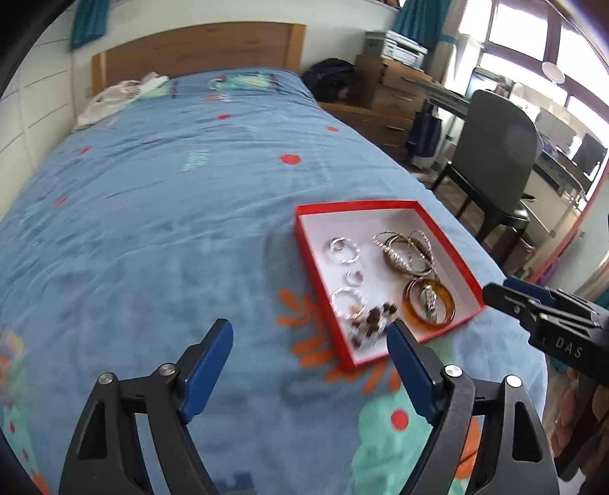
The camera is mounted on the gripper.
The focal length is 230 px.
In the real scene, pixel x=235, y=394 and pixel x=350, y=284 are separated by 0.172 m, point to point.
Judging by eye, pixel x=350, y=284 is 0.269 m from the camera.
Depth comparison of pixel x=131, y=373 and pixel x=366, y=71: the farther is pixel x=366, y=71.
Depth comparison of pixel x=469, y=133 and pixel x=476, y=292: the farther is pixel x=469, y=133.
Comparing pixel x=235, y=394 and pixel x=183, y=201, the more distant object is pixel x=183, y=201.
